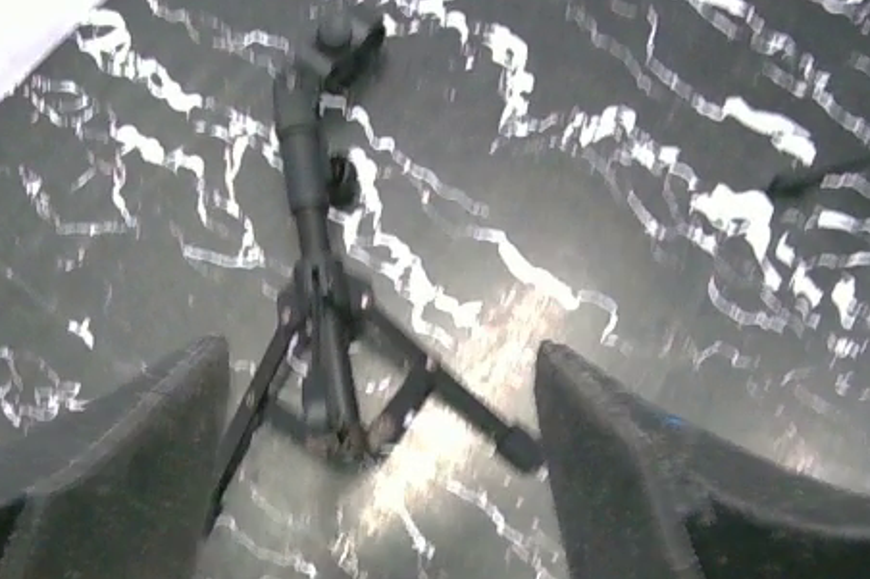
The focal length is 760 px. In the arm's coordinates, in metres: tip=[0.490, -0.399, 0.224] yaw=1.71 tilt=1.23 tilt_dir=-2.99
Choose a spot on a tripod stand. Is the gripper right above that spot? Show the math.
Tripod stand: at (330, 308)
Spot straight below the gripper: (391, 466)
Offset right in the picture ≈ -0.025 m
Offset up in the picture ≈ 0.059 m
Picture right, in the arm's axes = (cos(yaw), sin(yaw)) = (cos(1.71), sin(1.71)) = (-0.139, 0.990)
Picture up, in the arm's axes = (-sin(yaw), cos(yaw)) = (-0.990, -0.139)
Move = offset right · picture right + offset up · picture up = -0.025 · (-0.139, 0.990) + 0.059 · (-0.990, -0.139) = (-0.055, -0.033) m
Target = tip + move = (0.490, -0.399) + (-0.055, -0.033) = (0.435, -0.432) m
Length of the move = √((-0.055)² + (-0.033)²) = 0.064 m
Lined up (within 0.02 m)? 0.064 ≥ 0.02, so no
